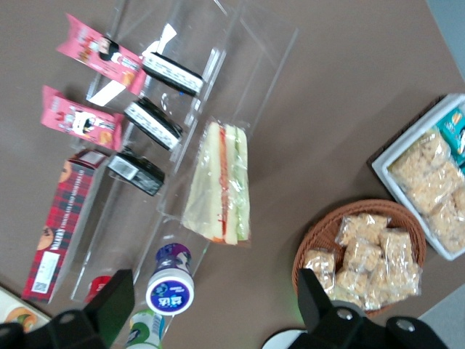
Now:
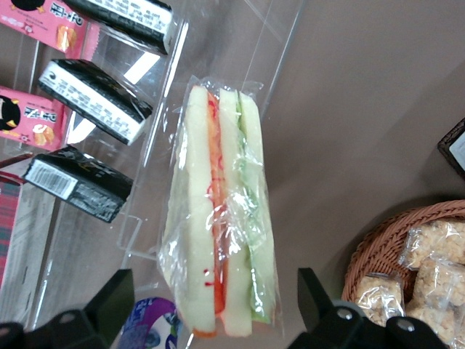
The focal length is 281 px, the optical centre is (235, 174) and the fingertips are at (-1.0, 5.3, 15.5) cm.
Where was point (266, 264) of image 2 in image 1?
[245, 215]
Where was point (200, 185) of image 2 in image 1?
[216, 177]
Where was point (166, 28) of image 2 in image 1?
[199, 89]
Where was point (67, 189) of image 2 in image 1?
[131, 174]
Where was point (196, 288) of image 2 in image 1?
[214, 221]
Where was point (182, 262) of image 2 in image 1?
[207, 210]
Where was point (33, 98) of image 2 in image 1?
[101, 113]
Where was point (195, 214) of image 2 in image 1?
[213, 190]
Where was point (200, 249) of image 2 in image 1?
[215, 205]
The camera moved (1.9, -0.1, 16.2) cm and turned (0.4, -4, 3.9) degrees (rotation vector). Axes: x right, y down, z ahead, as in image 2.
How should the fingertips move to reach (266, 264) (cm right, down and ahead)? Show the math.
In image 1: (245, 215)
Lens distortion: small
With the camera's turn undone = (245, 215) rotated by (-0.4, 4, -3.9) degrees = (268, 216)
Parallax in y = 216 − 264 = -48 px
Pixels from centre = 216 − 174 = 42 px
Depth = (focal length × move down − pixels from centre × move ahead) ÷ parallax = (281 × (-0.1) − 42 × 16.2) ÷ (-48) = (-28.1 − 680.4) ÷ (-48) = -708.5 ÷ (-48) = 14.8 cm
Right of the camera = (x − centre x) × depth ÷ focal length = (266 − 235) × 14.8 ÷ 281 = 1.6 cm
Down from the camera = (y − centre y) × depth ÷ focal length = (264 − 174) × 14.8 ÷ 281 = 4.7 cm
From the fingertips = (right, down, depth) − fingertips = (1.6, 4.7, 14.8) − (-1.0, 5.3, 15.5) = (2.6, -0.6, -0.7) cm
Would closing now pinch that exact spot? maybe
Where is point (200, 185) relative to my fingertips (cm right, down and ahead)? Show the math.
In image 1: (216, 177)
Lens distortion: small
With the camera's turn undone = (216, 177) rotated by (-0.4, 4, -3.9) degrees = (236, 180)
Parallax in x = 236 − 200 = 36 px
Pixels from centre = 236 − 235 = 1 px
Depth = (focal length × move right − pixels from centre × move ahead) ÷ parallax = (281 × 1.9 − 1 × 16.2) ÷ 36 = (533.9 − 16.2) ÷ 36 = 517.7 ÷ 36 = 14.4 cm
Right of the camera = (x − centre x) × depth ÷ focal length = (200 − 235) × 14.4 ÷ 281 = -1.8 cm
Down from the camera = (y − centre y) × depth ÷ focal length = (185 − 174) × 14.4 ÷ 281 = 0.6 cm
From the fingertips = (right, down, depth) − fingertips = (-1.8, 0.6, 14.4) − (-1.0, 5.3, 15.5) = (-0.8, -4.7, -1.1) cm
Would closing now pinch that exact spot? no
